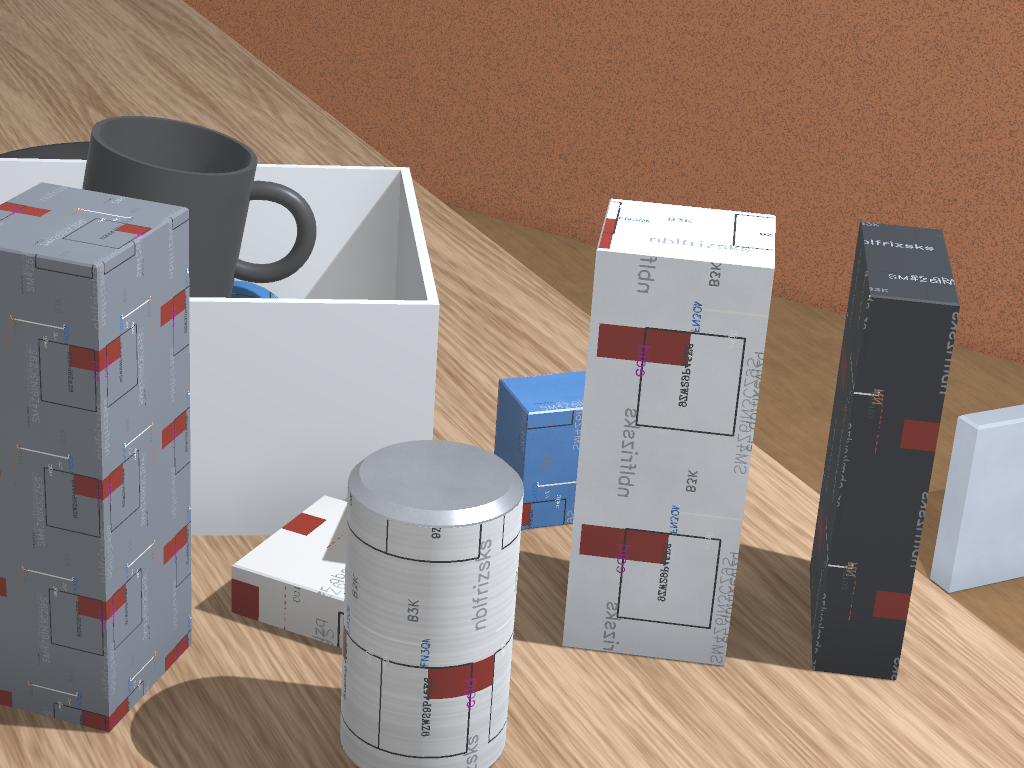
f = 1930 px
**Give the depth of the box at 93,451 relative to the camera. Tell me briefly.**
0.718 meters or so.

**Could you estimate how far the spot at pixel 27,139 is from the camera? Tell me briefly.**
Roughly 1.452 meters.

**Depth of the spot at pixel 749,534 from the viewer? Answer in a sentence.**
That's 0.954 meters.

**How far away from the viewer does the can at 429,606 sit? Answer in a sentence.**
That's 0.710 meters.

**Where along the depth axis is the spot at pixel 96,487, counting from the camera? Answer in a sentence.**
The spot at pixel 96,487 sits about 0.724 meters away.

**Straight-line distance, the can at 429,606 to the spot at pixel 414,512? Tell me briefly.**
approx 0.038 meters

